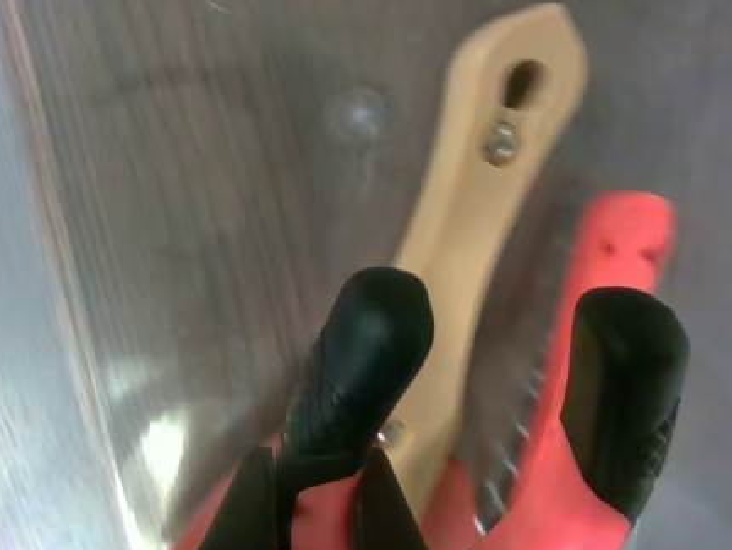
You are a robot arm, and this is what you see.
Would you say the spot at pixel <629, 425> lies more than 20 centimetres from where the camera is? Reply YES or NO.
NO.
